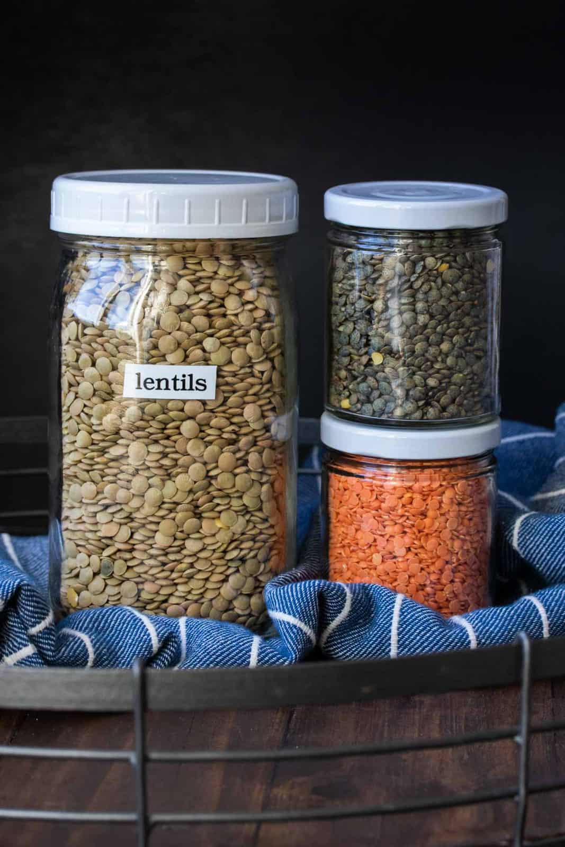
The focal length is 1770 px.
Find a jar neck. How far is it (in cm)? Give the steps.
Location: (173, 245)
Edge pixels: (62, 244), (285, 245)
Apparent span = √((285 − 62)² + (245 − 244)²) = 223 px
Actual span ≈ 8.4 cm
Distance = focal length × actual span ÷ apparent span = 1770 × 8.4 ÷ 223 = 66.7 cm
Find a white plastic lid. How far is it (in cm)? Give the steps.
Location: (175, 204)
Edge pixels: (51, 203), (296, 206)
Apparent span = √((296 − 51)² + (206 − 203)²) = 245 px
Actual span ≈ 9.1 cm
Distance = focal length × actual span ÷ apparent span = 1770 × 9.1 ÷ 245 = 65.7 cm
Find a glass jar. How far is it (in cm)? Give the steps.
Location: (172, 392)
Edge pixels: (169, 615), (175, 171)
Apparent span = √((175 − 169)² + (615 − 171)²) = 444 px
Actual span ≈ 16.8 cm
Distance = focal length × actual span ÷ apparent span = 1770 × 16.8 ÷ 444 = 67.0 cm
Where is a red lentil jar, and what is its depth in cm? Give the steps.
Location: (412, 511)
Edge pixels: (327, 413), (486, 604)
Apparent span = √((486 − 327)² + (604 − 413)²) = 249 px
Actual span ≈ 9.7 cm
Distance = focal length × actual span ÷ apparent span = 1770 × 9.7 ÷ 249 = 69.0 cm
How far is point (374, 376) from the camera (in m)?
0.683
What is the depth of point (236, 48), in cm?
89.4
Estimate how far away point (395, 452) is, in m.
0.679
